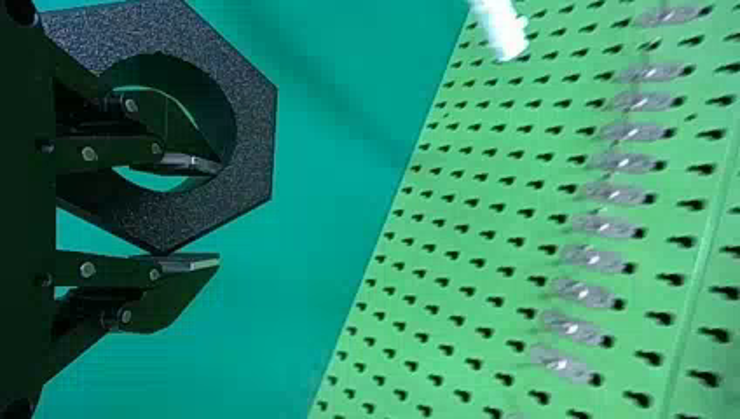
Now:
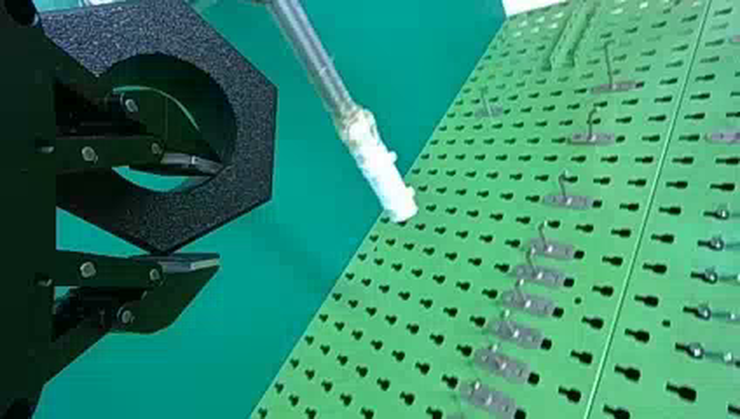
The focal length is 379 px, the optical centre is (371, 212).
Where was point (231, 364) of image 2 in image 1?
[335, 243]
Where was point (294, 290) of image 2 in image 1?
[375, 168]
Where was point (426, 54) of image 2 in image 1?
out of view
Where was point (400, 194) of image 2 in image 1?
[512, 27]
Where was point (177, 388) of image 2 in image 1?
[295, 270]
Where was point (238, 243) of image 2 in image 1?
[320, 127]
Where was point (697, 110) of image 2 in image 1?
out of view
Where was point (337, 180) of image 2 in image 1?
[398, 47]
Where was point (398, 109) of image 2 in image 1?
out of view
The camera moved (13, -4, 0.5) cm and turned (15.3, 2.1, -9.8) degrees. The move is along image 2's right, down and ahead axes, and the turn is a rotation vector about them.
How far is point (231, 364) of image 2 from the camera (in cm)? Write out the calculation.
In image 1: (335, 243)
Lens distortion: small
Corrected for the turn = (335, 243) rotated by (-15.3, -2.1, 9.8) degrees = (304, 341)
Shift in x = 304 - 231 = 73 px
Pixels from centre = 304 - 371 = -67 px
Depth = (focal length * move right - pixels from centre * move ahead) / shift = (379 * 13 - (-67) * 0.5) / 73 = (4927 - (-33.5)) / 73 = 4960.5 / 73 = 68.0 cm
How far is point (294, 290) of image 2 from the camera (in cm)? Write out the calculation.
In image 1: (375, 168)
Lens distortion: small
Corrected for the turn = (375, 168) rotated by (-15.3, -2.1, 9.8) degrees = (360, 269)
Shift in x = 360 - 294 = 66 px
Pixels from centre = 360 - 371 = -11 px
Depth = (focal length * move right - pixels from centre * move ahead) / shift = (379 * 13 - (-11) * 0.5) / 66 = (4927 - (-5.5)) / 66 = 4932.5 / 66 = 74.7 cm
